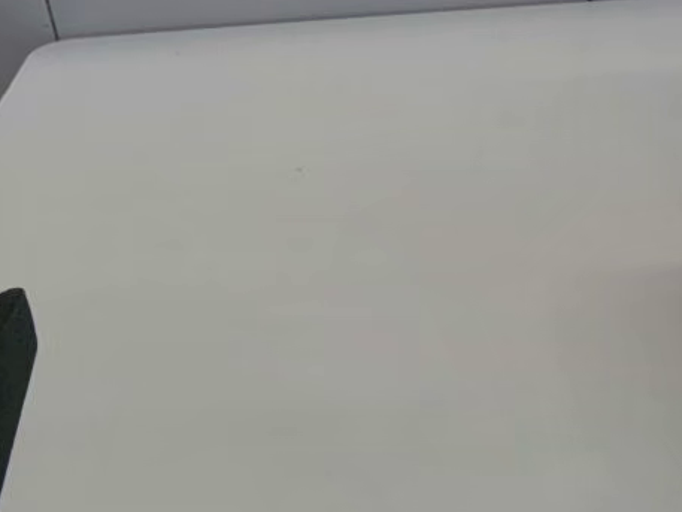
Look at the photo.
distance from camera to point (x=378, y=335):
439 mm
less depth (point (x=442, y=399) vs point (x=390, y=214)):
point (x=442, y=399)
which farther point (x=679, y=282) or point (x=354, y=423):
point (x=679, y=282)
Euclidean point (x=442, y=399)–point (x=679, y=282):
140 mm
